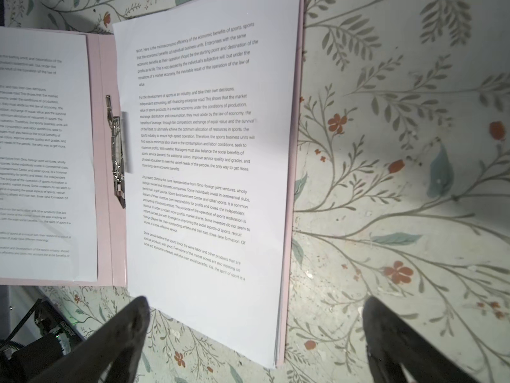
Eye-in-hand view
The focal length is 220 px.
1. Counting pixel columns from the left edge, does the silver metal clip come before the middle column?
Yes
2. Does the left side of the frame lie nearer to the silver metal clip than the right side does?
Yes
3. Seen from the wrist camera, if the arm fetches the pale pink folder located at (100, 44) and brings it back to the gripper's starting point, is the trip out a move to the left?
Yes
